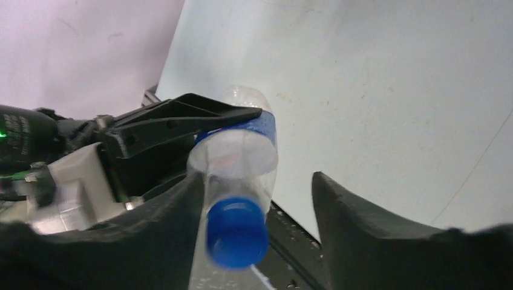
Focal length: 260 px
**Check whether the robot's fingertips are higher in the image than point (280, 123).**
No.

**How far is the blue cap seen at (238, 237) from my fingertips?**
~41 mm.

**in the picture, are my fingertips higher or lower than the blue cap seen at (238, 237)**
Higher.

